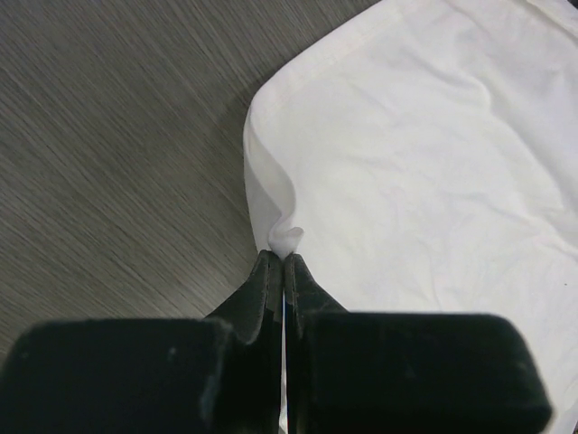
**Judge whether the table at [109, 136] lies more than 40 centimetres away from the camera. Answer in JSON.**
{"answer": false}

**need distance the point at [198, 237] to the table at [109, 136]
Use cm. Round it. Answer in JSON.**
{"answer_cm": 9}

**How far is the point at [436, 283] from me, looking through this camera? Use cm. Round it. Answer in JSON.**
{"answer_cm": 35}

**Of the two, the point at [144, 53] and the point at [315, 297], which is closest to the camera? Answer in JSON.**
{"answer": "point at [315, 297]"}

**Please report the distance between the lens and the point at [98, 174]. Use cm. Round it. Answer in JSON.**
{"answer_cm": 22}

**So how far is the point at [144, 53] from the point at [436, 283]? Use cm. Round it. Answer in JSON.**
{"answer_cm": 32}

